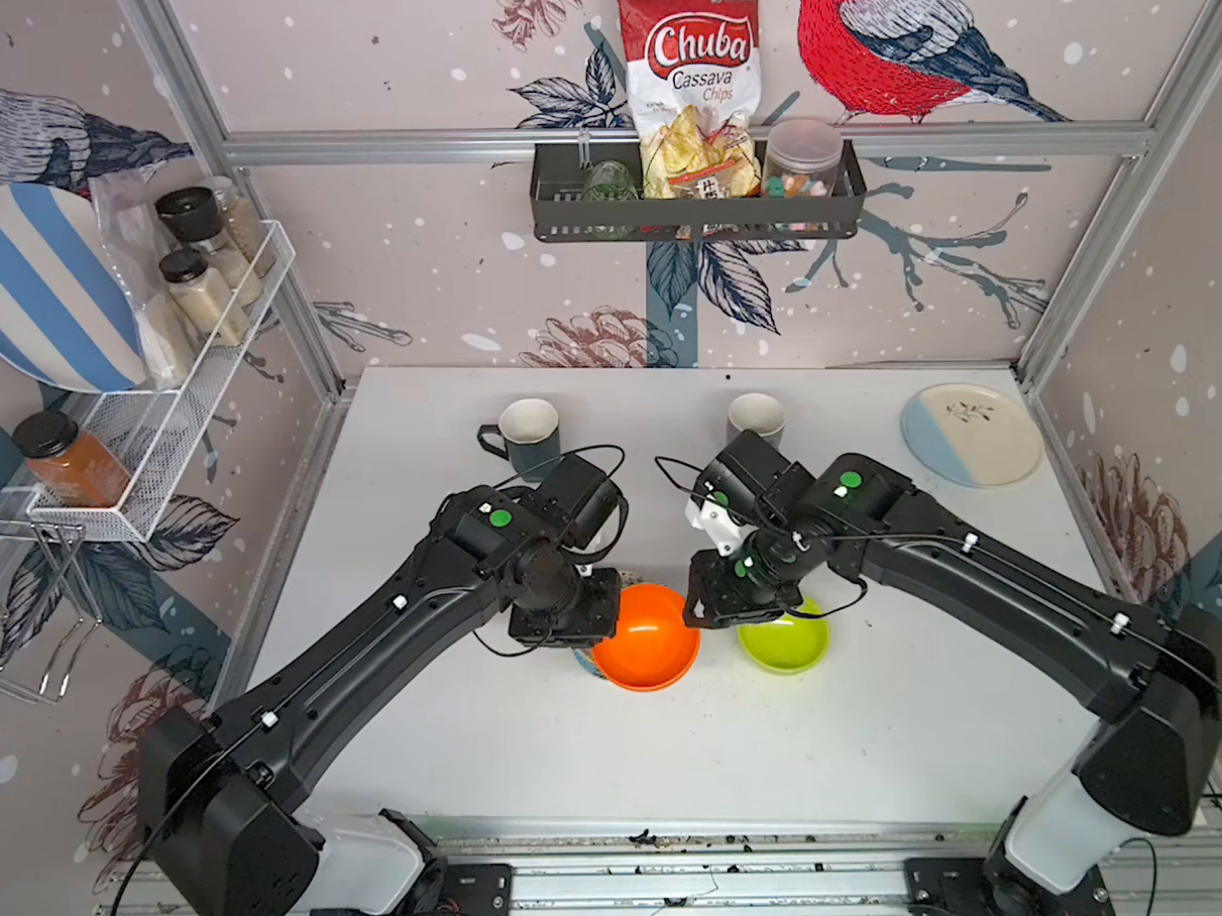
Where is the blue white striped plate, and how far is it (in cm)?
(34, 268), 68.1 cm
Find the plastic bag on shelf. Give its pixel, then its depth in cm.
(129, 203), 72.3 cm
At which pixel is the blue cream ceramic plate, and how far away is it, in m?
(959, 433), 1.158 m
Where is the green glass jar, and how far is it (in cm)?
(607, 183), 94.6 cm
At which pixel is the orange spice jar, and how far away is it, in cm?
(68, 467), 62.3 cm
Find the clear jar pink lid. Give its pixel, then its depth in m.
(804, 156), 0.829 m
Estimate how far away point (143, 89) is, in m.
0.85
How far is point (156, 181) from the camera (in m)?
0.86
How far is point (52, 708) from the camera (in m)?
0.62
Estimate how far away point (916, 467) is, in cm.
111.2
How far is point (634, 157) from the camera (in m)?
0.87
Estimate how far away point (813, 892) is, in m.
0.76
